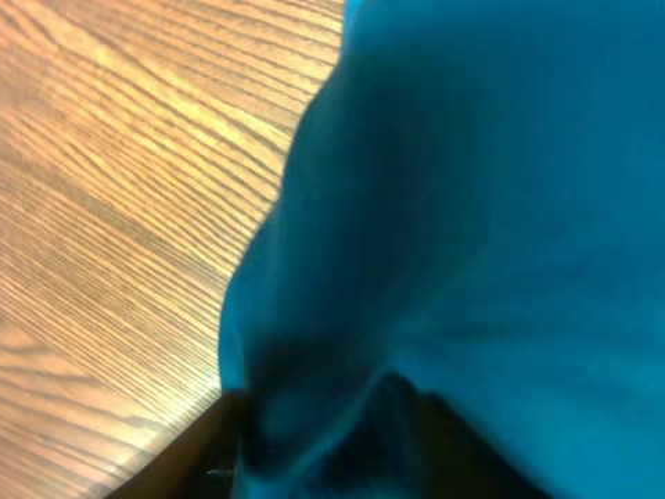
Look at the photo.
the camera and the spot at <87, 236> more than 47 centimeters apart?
No
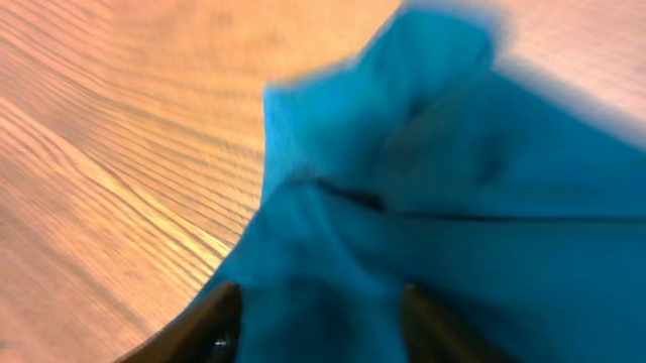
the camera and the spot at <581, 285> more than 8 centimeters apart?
Yes
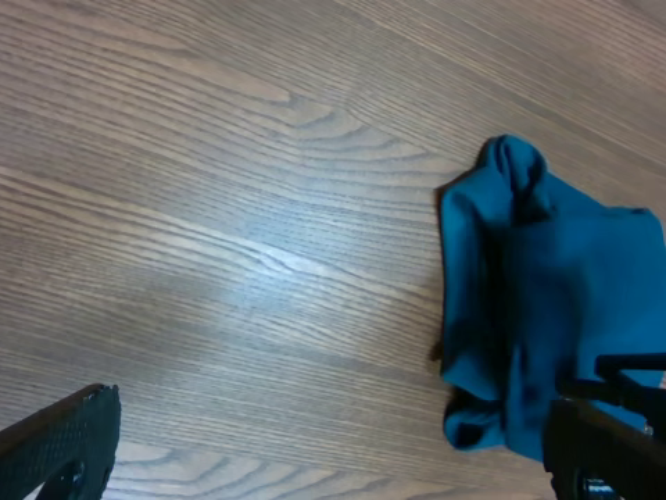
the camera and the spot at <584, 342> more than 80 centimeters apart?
No
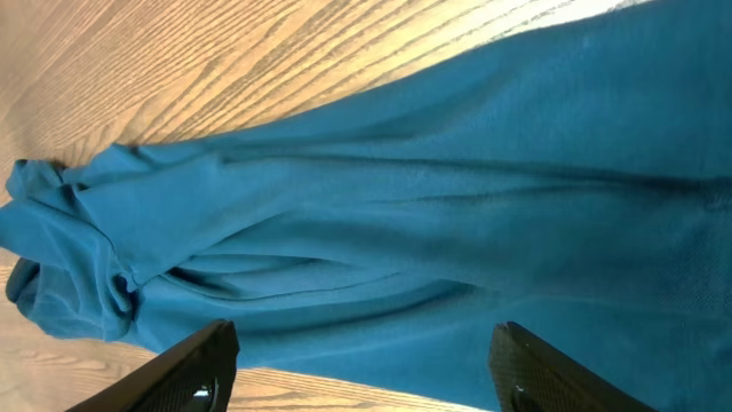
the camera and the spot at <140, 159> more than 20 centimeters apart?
Yes
